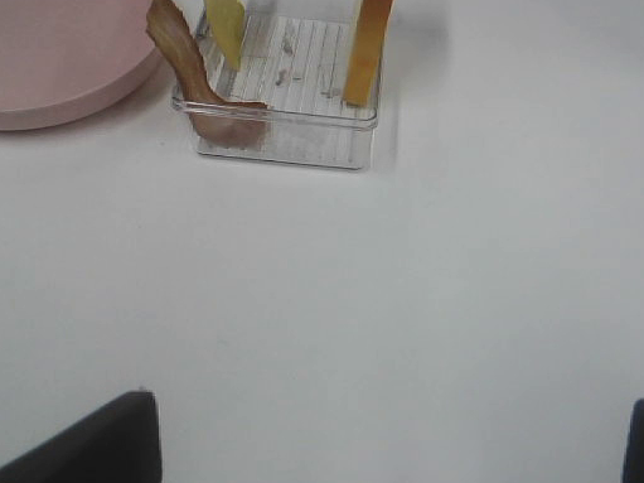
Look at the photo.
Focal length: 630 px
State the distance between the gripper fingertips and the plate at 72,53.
0.445m

